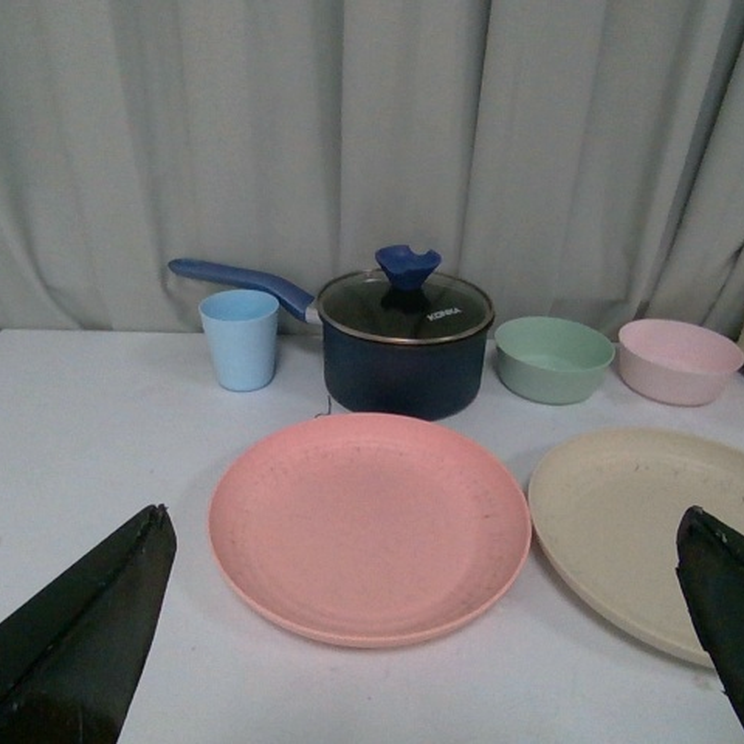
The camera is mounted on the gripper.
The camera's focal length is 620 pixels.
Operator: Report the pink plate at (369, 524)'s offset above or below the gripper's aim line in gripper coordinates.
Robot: 25.3 centimeters down.
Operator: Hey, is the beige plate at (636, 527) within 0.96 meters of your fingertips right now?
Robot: Yes.
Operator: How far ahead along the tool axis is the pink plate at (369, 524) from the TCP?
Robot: 26.8 centimeters.
